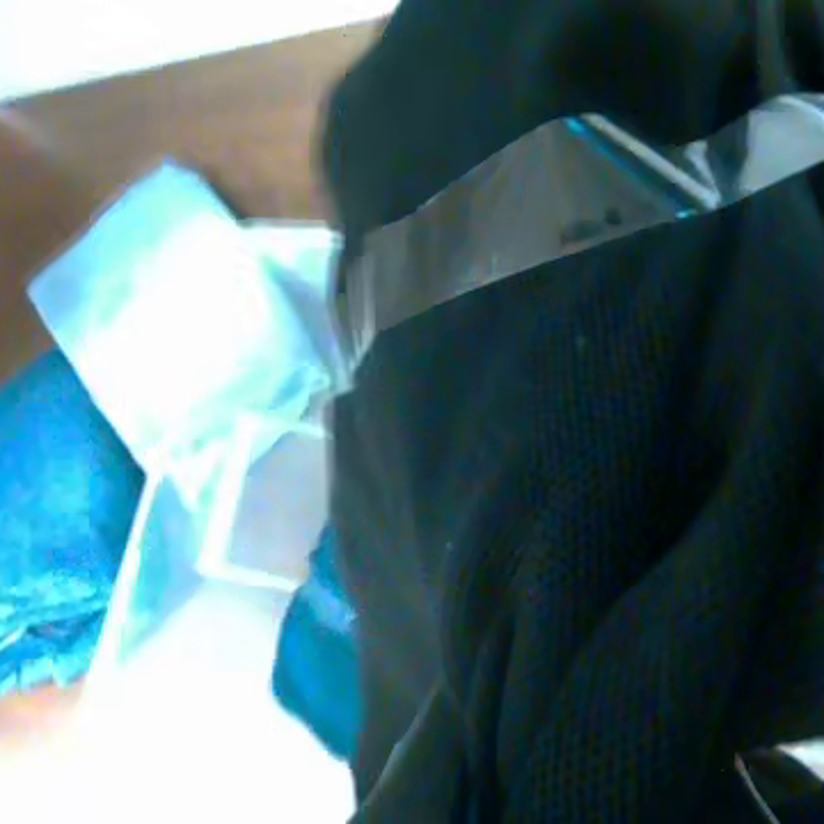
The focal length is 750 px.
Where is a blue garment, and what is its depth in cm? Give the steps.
Position in the image: (37, 477)
Endpoints: (36, 362), (36, 685)
Span in the image = 685 - 362 = 323 px
Actual span ≈ 25.2 cm
Distance from the camera = focal length · actual span / span in the image = 750 · 25.2 / 323 = 58.5 cm
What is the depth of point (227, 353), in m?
0.53
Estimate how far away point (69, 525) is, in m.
0.55
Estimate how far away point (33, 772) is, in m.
0.57
